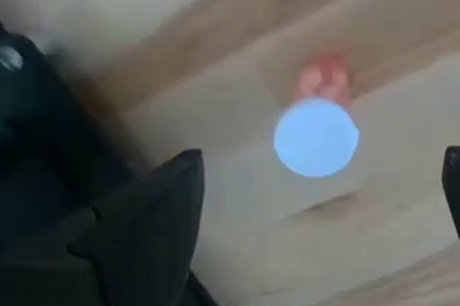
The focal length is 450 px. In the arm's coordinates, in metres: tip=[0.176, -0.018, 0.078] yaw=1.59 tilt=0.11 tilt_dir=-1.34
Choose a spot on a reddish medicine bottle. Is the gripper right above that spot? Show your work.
Reddish medicine bottle: pixel (317, 131)
Where the gripper would land: (325, 122)
Gap right in the picture ≈ -0.002 m
Gap up in the picture ≈ -0.003 m
Picture right, in the arm's axes = (cos(yaw), sin(yaw)) = (cos(1.59), sin(1.59)) = (-0.019, 1.000)
Picture up, in the arm's axes = (-sin(yaw), cos(yaw)) = (-1.000, -0.019)
Move = gap right * picture right + gap up * picture up = -0.002 * (-0.019, 1.000) + (-0.003) * (-1.000, -0.019) = (0.003, -0.002) m
Goal = tip + move = (0.176, -0.018) + (0.003, -0.002) = (0.179, -0.020) m
Distance to move = sqrt(0.003^2 + (-0.002)^2) = 0.004 m
Lined up (within 0.02 m)? 0.004 < 0.02, so yes
